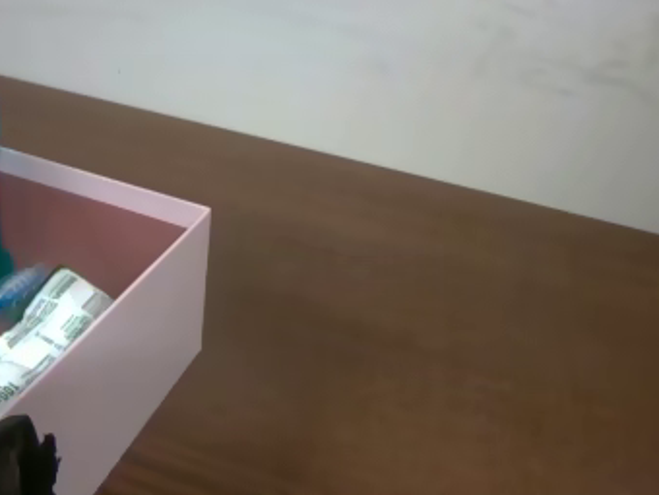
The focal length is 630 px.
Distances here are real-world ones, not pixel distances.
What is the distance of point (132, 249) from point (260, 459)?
12.9 centimetres

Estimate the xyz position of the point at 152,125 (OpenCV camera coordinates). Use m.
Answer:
(-0.175, -0.121, 0.621)

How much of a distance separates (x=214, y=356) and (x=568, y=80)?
0.400 m

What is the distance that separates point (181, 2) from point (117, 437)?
17.56 inches

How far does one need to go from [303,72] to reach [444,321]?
29.9cm

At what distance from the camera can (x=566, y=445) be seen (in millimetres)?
346

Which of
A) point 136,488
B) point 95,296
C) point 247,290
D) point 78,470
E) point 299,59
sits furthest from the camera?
point 299,59

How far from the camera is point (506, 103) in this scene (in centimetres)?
57.4

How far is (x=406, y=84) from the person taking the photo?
0.586 m

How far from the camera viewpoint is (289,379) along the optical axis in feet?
1.160

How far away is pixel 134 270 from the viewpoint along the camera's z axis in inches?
13.68

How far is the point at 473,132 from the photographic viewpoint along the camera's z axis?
59.4cm

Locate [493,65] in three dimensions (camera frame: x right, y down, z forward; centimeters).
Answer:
(14.9, -16.6, 56.0)

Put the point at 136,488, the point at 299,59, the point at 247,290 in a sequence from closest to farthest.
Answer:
the point at 136,488 → the point at 247,290 → the point at 299,59

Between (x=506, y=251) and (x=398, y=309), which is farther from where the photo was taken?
(x=506, y=251)

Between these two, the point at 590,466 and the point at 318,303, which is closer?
the point at 590,466

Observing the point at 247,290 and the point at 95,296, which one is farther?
the point at 247,290

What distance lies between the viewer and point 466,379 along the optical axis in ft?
1.239

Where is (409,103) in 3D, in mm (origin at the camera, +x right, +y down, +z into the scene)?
(77, -137, 594)

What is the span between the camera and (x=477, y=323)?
16.85 inches

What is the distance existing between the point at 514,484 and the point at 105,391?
201 millimetres

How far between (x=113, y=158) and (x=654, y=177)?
493mm

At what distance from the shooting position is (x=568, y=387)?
388mm
